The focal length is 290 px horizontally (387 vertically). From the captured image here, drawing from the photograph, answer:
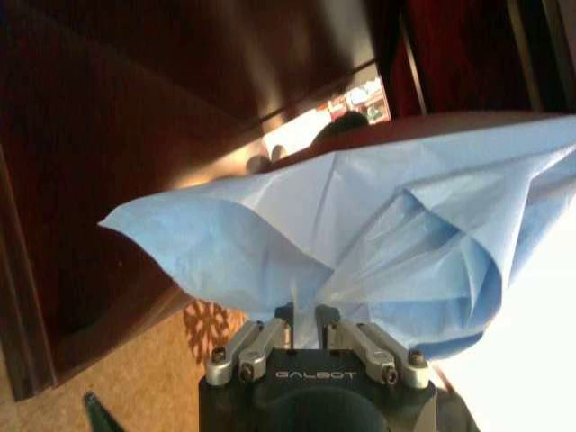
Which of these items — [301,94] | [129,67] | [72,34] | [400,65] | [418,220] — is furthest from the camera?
[301,94]

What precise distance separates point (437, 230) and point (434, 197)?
2.0 cm

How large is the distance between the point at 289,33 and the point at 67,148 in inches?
21.22

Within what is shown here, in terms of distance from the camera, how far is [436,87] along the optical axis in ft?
2.064

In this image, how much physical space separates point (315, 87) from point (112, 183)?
0.848 meters

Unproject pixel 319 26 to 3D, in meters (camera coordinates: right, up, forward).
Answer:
(0.075, 0.387, 0.786)

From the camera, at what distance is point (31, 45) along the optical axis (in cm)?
42.3

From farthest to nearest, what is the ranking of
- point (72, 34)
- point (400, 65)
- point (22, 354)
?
point (400, 65), point (72, 34), point (22, 354)

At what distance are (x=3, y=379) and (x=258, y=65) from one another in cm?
72.9

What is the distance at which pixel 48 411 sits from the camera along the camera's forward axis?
416 mm

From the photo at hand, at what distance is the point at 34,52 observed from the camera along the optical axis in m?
0.424

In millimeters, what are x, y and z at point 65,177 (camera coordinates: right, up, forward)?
(-337, 45, 431)

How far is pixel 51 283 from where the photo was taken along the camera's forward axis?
387 millimetres

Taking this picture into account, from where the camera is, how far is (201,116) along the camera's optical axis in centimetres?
88.0

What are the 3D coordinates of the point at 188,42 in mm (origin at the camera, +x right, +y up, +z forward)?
(-227, 288, 639)

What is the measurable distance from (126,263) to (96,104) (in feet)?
0.710

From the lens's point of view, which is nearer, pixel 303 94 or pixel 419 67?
pixel 419 67

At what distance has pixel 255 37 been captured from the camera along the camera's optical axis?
716 mm

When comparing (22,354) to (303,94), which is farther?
(303,94)

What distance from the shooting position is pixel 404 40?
793 millimetres

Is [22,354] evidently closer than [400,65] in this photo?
Yes

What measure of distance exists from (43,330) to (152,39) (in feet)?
1.422

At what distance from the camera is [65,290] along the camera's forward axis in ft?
1.316
